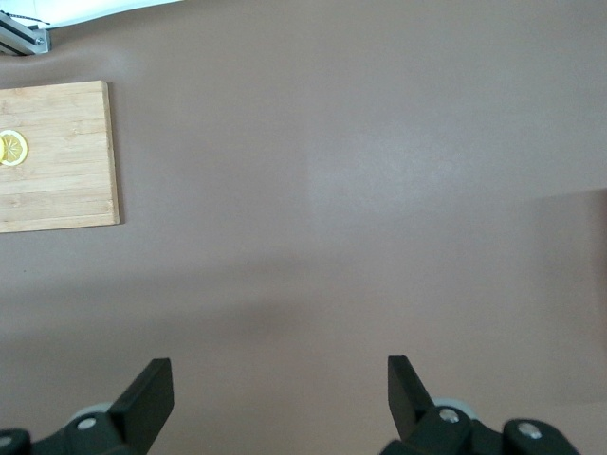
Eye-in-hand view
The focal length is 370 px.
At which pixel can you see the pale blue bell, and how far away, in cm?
The camera can't see the pale blue bell from here.

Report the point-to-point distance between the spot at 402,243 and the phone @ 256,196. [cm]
I can't answer that: there isn't a phone in the photo.

Does the photo show a cutting board? (Y/N)
Y

